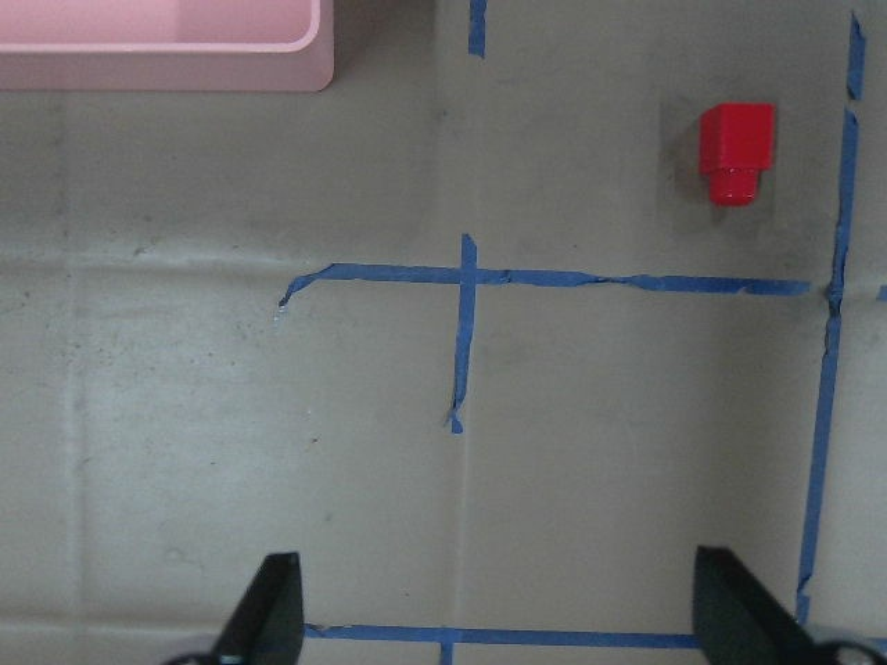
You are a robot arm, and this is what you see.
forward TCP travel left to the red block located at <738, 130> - 23.0 cm
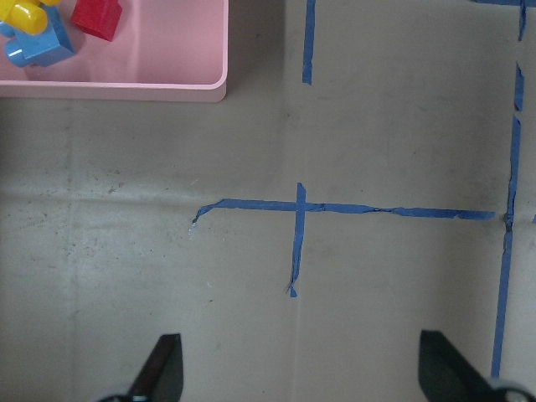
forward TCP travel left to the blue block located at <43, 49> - 23.5 cm
